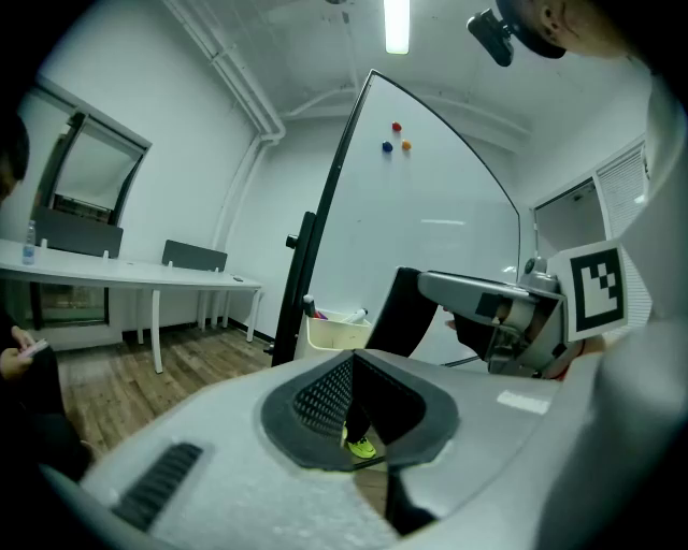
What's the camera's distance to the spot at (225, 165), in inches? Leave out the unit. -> 57.9
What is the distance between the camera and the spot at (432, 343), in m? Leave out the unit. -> 0.416
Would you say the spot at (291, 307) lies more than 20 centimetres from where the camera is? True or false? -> True.
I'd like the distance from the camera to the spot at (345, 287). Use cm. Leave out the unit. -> 31.1
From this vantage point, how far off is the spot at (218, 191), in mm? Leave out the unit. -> 1529
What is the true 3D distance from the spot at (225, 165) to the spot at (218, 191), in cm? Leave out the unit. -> 32.9
